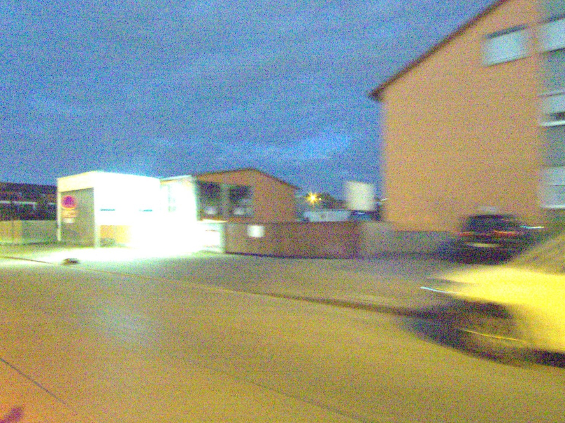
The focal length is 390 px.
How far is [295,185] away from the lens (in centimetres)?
2978

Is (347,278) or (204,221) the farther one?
(204,221)

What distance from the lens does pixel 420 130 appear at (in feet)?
60.7

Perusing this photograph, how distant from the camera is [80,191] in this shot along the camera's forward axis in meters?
30.2

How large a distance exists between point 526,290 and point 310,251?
12702 mm

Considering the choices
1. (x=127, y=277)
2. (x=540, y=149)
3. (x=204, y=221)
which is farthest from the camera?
(x=204, y=221)

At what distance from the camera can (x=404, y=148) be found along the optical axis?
18.9 m

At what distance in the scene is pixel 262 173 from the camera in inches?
1059

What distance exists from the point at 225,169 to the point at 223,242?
5.38 meters

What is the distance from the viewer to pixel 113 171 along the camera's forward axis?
19.8m

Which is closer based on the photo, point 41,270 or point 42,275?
point 42,275

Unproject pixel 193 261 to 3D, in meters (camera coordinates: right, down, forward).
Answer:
(-3.49, 1.93, 14.93)

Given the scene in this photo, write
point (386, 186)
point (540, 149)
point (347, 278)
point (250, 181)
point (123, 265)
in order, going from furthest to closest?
point (250, 181) > point (386, 186) > point (540, 149) > point (123, 265) > point (347, 278)

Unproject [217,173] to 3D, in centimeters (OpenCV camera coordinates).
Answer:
(-397, -226, 2342)

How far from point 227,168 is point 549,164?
52.6 feet

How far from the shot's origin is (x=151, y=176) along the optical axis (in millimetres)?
21778

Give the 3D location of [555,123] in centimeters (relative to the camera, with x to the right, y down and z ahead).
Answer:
(1019, -320, 1565)

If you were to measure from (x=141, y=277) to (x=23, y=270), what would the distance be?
483 cm

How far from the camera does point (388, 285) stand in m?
9.18

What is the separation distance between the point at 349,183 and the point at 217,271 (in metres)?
6.84

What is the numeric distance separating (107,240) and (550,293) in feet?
89.2

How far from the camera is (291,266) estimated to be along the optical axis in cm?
1312

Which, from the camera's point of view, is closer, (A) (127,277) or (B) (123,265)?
(A) (127,277)
